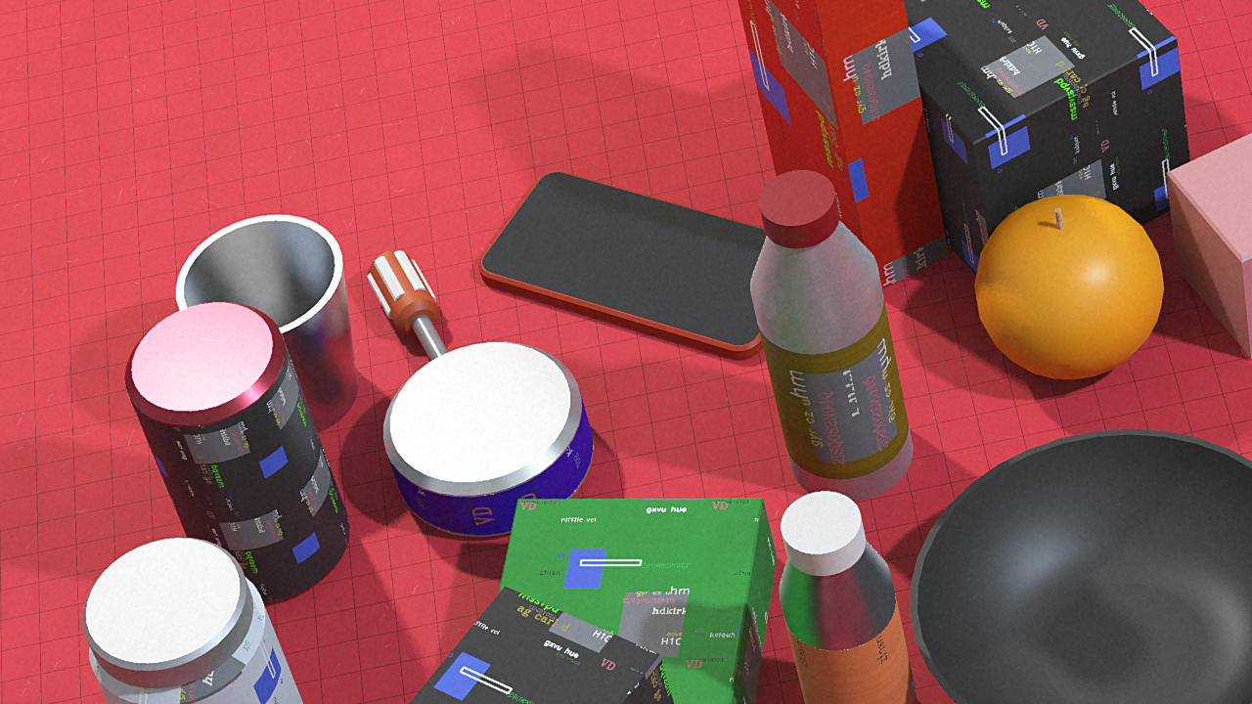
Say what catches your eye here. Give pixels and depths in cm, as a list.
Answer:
- bottle (827, 343): 156.7 cm
- cup (289, 291): 172.7 cm

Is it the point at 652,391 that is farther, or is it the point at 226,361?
the point at 652,391

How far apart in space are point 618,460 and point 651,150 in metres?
0.18

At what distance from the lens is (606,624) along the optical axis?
1.57m

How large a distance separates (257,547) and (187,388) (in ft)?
0.28

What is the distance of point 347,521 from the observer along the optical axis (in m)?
1.67

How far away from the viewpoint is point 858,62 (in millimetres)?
1620

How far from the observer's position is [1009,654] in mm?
1564

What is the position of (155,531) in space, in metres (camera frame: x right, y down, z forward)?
(-0.201, 0.077, 1.697)

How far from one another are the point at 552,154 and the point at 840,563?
0.40 m

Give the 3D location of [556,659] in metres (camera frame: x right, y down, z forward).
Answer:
(-0.024, 0.105, 1.356)

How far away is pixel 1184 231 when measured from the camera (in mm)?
1658

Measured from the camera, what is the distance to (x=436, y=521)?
165.9 centimetres

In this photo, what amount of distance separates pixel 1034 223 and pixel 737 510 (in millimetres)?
172

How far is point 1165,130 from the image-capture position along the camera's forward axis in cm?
168.0

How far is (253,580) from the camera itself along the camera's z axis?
1.64 meters

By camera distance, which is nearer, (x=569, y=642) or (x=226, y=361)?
(x=569, y=642)

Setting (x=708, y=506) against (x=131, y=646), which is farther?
(x=708, y=506)
